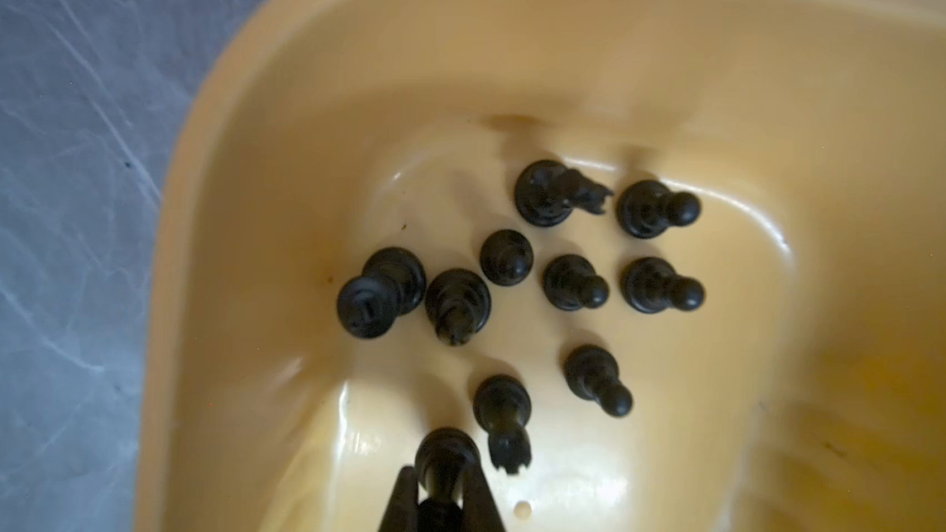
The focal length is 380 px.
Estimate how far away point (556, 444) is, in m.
0.122
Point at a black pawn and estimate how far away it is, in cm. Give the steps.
Location: (590, 369)
Edge pixels: (567, 358), (632, 396)
Apparent span = sqrt((632 - 567)^2 + (396 - 358)^2) = 75 px
Physical span ≈ 2.2 cm
Depth = focal length * physical span / apparent span = 380 * 2.2 / 75 = 11.1 cm
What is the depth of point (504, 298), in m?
0.117
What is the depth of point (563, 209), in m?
0.102
